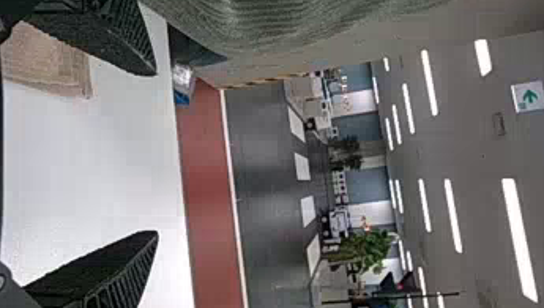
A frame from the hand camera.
From this vantage point, how far off is point [432, 158]?
Roughly 6.83 m from the viewpoint.
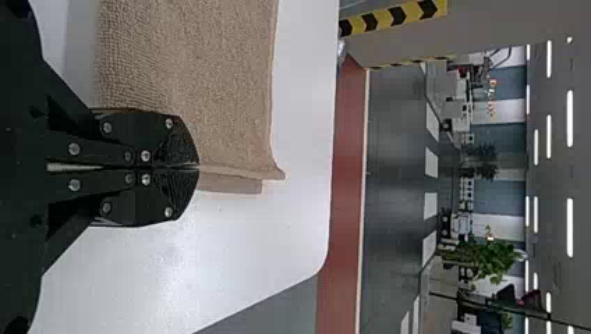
From this vantage point, how far off is point [338, 157]?
Roughly 2.54 m from the viewpoint.
